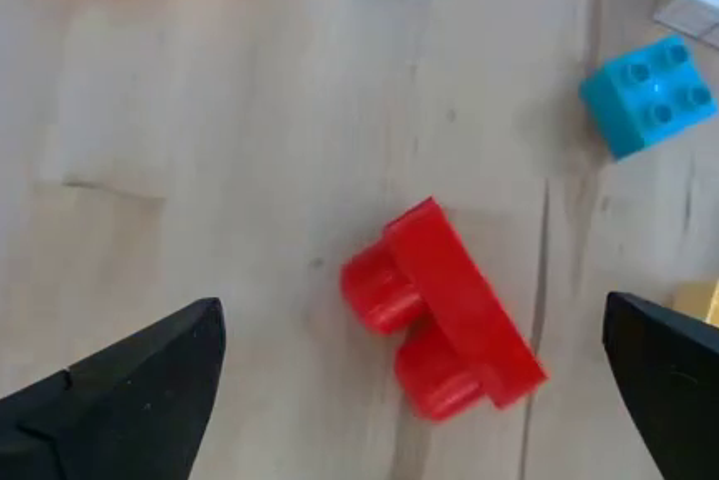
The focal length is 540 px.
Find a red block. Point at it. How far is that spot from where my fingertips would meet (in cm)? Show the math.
Where the fingertips would meet: at (428, 325), depth ≈ 10.9 cm
Red block: at (414, 281), depth ≈ 15.6 cm
Ahead = object depth - fingertip depth = 15.6 - 10.9 = 4.7 cm
Right of the fingertips ≈ 0.0 cm
Down from the fingertips ≈ -0.5 cm
Straight-line distance = sqrt(ahead^2 + right^2 + down^2) = sqrt(4.7^2 + 0.0^2 + (-0.5)^2) = 4.7 cm
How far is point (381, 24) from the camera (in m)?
0.199
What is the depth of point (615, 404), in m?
0.189
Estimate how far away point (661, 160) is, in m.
0.204
